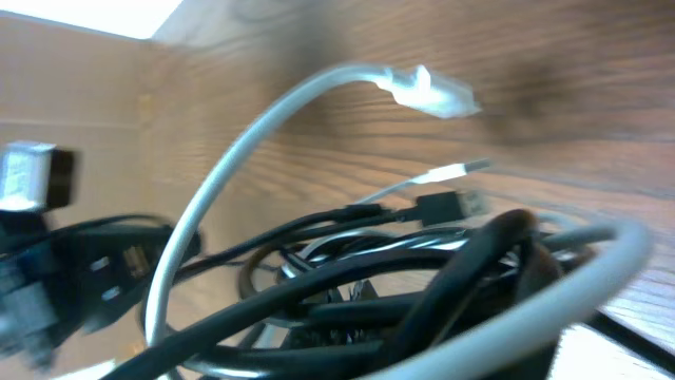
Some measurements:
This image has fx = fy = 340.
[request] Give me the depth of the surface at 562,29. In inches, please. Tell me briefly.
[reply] It's 7.1 inches away.
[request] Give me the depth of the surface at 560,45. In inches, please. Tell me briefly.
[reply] It's 7.1 inches away.
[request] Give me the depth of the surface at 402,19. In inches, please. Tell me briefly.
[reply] It's 10.1 inches away.
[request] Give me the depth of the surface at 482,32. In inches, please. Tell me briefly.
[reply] It's 8.3 inches away.
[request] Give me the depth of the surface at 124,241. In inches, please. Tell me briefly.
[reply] It's 9.0 inches away.
